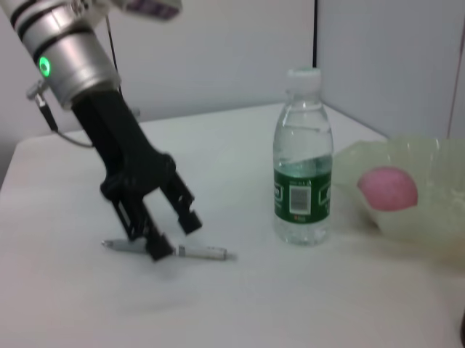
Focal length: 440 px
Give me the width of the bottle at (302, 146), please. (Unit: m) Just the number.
0.057
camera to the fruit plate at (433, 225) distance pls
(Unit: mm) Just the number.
417
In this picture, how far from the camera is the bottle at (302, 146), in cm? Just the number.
42.2
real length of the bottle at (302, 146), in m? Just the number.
0.183
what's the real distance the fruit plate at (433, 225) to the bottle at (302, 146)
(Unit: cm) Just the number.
14.2
